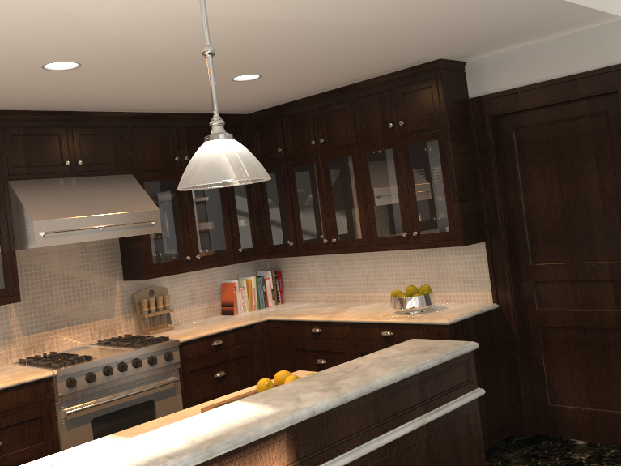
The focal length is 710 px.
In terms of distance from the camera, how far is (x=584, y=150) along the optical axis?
453 centimetres

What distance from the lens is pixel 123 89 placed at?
4.42 metres

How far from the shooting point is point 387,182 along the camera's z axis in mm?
5153

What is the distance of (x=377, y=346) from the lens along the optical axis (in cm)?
498

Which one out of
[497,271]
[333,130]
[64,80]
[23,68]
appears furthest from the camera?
[333,130]

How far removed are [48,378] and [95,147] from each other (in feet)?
5.39

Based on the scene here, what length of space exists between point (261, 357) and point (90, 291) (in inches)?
55.1

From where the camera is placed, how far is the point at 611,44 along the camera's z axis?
4.25 metres

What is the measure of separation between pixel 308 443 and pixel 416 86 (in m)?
3.21

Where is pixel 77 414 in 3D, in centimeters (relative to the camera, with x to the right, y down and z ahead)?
(-146, 113, 452)

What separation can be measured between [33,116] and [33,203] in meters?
0.64

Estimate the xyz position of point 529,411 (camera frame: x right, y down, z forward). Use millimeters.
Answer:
(1479, 1197, 4922)

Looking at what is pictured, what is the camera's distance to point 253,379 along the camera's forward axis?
5.58 metres

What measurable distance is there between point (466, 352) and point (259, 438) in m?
1.08

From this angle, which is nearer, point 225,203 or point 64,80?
point 64,80

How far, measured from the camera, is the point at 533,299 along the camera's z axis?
4.88m

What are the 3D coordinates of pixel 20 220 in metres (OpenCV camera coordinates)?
(-1.85, -0.08, 4.53)

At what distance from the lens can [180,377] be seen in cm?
510

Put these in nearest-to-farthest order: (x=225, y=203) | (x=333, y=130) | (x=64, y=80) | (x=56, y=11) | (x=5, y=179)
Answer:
(x=56, y=11) → (x=64, y=80) → (x=5, y=179) → (x=333, y=130) → (x=225, y=203)

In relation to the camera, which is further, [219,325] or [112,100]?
[219,325]

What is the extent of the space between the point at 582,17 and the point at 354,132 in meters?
1.84

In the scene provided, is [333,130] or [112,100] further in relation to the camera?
[333,130]

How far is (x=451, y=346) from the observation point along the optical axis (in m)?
2.84
